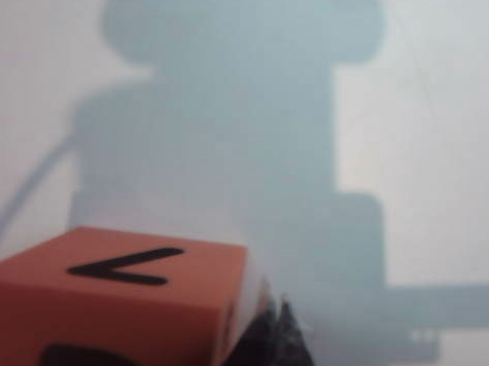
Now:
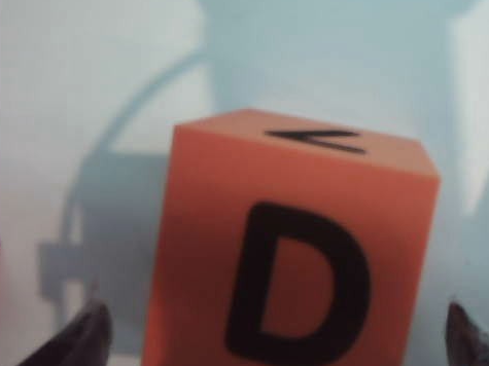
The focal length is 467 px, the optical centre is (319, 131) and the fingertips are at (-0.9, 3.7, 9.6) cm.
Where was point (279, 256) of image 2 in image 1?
out of view
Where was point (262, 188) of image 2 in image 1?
[52, 333]
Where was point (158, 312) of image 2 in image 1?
out of view
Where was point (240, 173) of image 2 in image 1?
[31, 319]
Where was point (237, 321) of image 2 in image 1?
out of view
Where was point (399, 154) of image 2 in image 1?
[205, 277]
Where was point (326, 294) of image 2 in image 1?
out of view
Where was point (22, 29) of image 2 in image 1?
out of view
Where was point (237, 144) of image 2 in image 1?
[27, 291]
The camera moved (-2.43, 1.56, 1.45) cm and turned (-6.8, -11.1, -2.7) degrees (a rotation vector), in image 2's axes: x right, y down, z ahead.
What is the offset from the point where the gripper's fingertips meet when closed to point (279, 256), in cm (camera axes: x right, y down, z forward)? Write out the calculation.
Same point in image 1: out of view, so can't triangulate
Depth by eye ≈ 8.8 cm
Right of the camera = (x - centre x) × depth / focal length = (279 - 319) × 8.8 / 467 = -0.8 cm
Down from the camera = (y - centre y) × depth / focal length = (256 - 131) × 8.8 / 467 = 2.4 cm
From the fingertips = (right, down, depth) - fingertips = (-0.8, 2.4, 8.8) - (-0.9, 3.7, 9.6) = (0.1, -1.3, -0.8) cm
Would closing now pinch that exact spot? maybe
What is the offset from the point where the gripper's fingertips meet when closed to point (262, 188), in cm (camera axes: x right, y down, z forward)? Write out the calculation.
Same point in image 1: (52, 333)
Lens distortion: small
Without the rotation = (52, 333) rotated by (6.8, 11.1, 2.7) degrees = (162, 247)
Disparity in x = 162 - 262 = -100 px
Pixels from centre = 162 - 319 = -157 px
Depth = (focal length × move right - pixels from centre × move ahead) / disparity = (467 × (-2.43) - (-157) × 1.45) / (-100) = (-1134.81 - (-227.65)) / (-100) = -907.16 / (-100) = 9.1 cm
Right of the camera = (x - centre x) × depth / focal length = (262 - 319) × 9.1 / 467 = -1.1 cm
Down from the camera = (y - centre y) × depth / focal length = (188 - 131) × 9.1 / 467 = 1.1 cm
From the fingertips = (right, down, depth) - fingertips = (-1.1, 1.1, 9.1) - (-0.9, 3.7, 9.6) = (-0.2, -2.6, -0.5) cm
Would closing now pinch that exact spot? no
